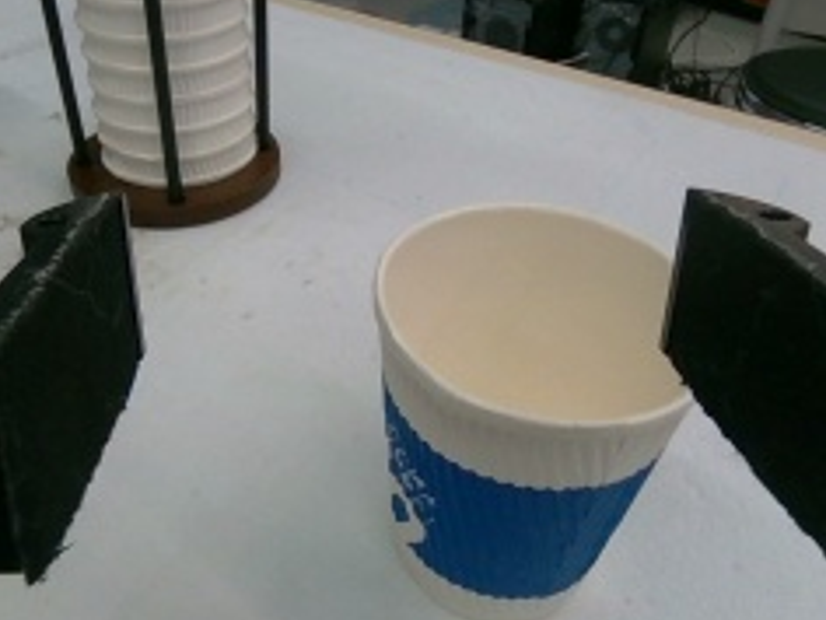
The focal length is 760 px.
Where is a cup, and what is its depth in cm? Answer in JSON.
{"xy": [509, 288], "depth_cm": 20.4}
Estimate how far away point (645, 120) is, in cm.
45.6
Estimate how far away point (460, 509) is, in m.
0.17
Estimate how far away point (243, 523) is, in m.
0.23
